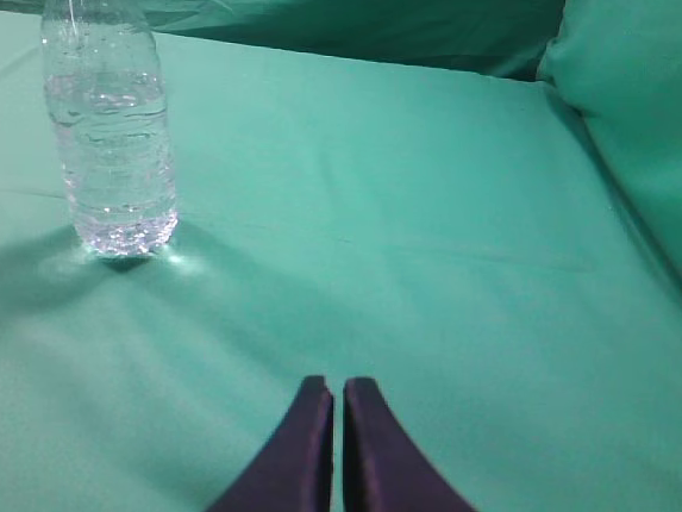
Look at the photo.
Q1. Find the distance between the spot at pixel <414, 228> and the camera.
Options: 691 mm | 412 mm
A1. 412 mm

Q2. Find the distance between the tabletop near <408, 217> and the camera.
Options: 752 mm | 1338 mm | 422 mm
A2. 422 mm

Q3. Find the distance between the spot at pixel <627, 113> and the camera.
Options: 459 mm | 779 mm
A3. 459 mm

